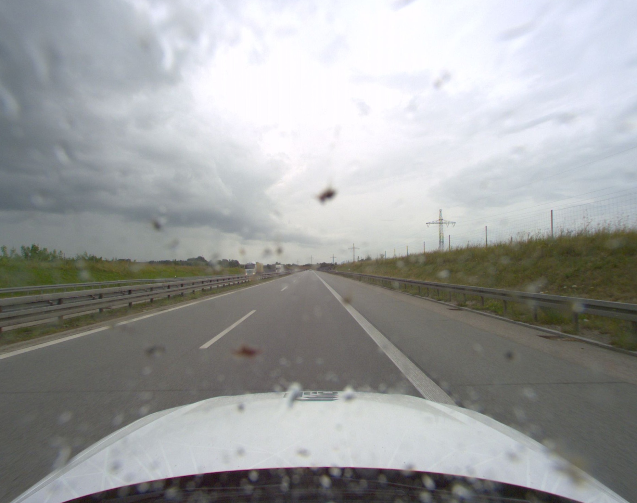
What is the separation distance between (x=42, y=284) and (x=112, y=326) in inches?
998

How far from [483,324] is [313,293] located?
13.1 metres

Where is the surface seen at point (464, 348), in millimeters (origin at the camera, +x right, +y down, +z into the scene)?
(2671, 1767, 6169)

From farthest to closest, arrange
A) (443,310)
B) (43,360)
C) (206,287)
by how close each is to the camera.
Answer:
(206,287)
(443,310)
(43,360)

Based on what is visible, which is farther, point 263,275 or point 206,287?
point 263,275

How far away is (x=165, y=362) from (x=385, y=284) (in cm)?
2198

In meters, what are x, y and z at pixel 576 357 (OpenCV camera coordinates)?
(4.24, 1.73, 5.58)

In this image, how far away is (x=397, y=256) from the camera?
37.3 metres

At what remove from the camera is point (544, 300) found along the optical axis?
857 cm

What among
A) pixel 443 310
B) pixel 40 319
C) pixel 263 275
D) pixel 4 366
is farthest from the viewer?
pixel 263 275

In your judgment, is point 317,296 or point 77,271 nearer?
point 317,296

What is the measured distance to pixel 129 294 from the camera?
13466 millimetres

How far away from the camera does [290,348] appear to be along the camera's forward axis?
6364 millimetres

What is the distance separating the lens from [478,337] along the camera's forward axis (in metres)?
7.00

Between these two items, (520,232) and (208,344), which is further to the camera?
(520,232)

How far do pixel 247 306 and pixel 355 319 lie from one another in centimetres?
590

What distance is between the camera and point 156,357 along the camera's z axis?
5.81 metres

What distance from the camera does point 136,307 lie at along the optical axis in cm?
1383

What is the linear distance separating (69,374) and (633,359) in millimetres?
9041

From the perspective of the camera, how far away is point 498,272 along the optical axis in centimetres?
1489

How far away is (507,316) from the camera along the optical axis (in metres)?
9.88

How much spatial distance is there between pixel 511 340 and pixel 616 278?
192 inches

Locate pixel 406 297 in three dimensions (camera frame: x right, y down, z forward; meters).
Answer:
(4.41, 2.33, 16.88)
